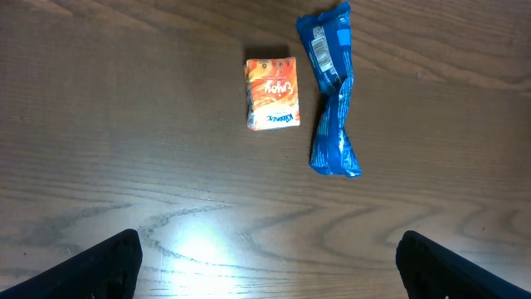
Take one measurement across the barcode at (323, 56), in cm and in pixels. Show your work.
Actual size ≈ 3.5 cm
Edge pixels: (317, 38), (327, 69)
Size in the image = √((327 − 317)² + (69 − 38)²) = 33 px
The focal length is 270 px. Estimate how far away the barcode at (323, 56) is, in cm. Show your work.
Depth = focal length × actual size / size in the image = 270 × 3.5 / 33 = 28.6 cm
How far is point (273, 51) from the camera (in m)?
0.305
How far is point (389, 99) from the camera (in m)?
0.351
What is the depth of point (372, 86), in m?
0.342
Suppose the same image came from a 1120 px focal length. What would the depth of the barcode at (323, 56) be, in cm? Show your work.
Depth = focal length × actual size / size in the image = 1120 × 3.5 / 33 = 118.8 cm
